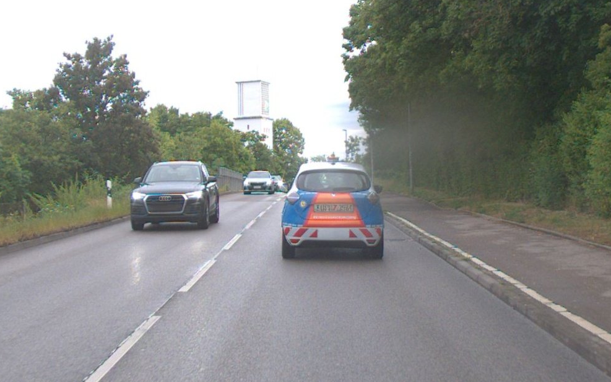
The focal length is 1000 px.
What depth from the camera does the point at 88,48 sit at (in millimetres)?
39710

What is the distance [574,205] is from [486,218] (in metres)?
2.41

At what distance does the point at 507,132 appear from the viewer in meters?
35.1

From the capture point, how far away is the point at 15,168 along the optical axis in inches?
1338

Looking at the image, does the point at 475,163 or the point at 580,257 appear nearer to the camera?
the point at 580,257

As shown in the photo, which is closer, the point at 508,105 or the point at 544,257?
the point at 544,257

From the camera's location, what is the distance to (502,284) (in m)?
12.0

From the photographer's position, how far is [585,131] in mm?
22973

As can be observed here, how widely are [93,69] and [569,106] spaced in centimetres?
2010

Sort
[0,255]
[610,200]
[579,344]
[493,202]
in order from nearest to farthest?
1. [579,344]
2. [0,255]
3. [610,200]
4. [493,202]

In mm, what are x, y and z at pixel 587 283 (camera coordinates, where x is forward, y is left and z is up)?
(11646, -3303, -1037)

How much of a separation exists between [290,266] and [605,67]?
1050 centimetres

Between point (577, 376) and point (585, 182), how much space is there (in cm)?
1368

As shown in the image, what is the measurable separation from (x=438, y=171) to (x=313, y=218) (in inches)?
1380

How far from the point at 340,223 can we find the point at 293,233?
0.77 meters

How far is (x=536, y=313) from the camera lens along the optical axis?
10.1 meters

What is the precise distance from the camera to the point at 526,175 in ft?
101

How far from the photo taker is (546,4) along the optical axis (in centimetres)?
2440

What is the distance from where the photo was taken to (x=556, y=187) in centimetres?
2576

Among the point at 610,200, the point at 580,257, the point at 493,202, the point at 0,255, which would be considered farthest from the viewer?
the point at 493,202

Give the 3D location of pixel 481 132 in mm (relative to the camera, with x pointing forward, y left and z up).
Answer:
(39284, -6973, 2198)

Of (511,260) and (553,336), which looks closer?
(553,336)

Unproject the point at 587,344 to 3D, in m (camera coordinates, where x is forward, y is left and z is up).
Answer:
(8.13, -2.31, -1.20)
